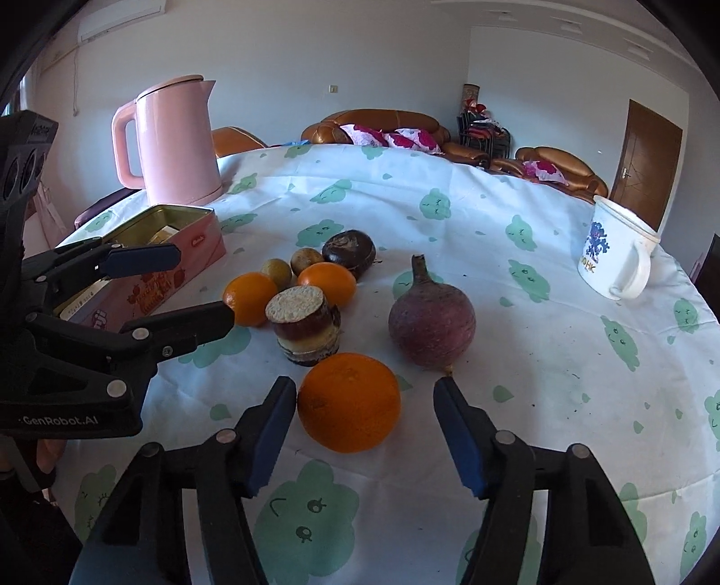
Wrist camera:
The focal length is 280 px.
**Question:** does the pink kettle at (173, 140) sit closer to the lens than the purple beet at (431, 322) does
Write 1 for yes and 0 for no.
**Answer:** 0

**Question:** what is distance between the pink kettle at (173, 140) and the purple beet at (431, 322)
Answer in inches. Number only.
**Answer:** 17.0

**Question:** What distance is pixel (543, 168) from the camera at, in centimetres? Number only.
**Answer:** 238.0

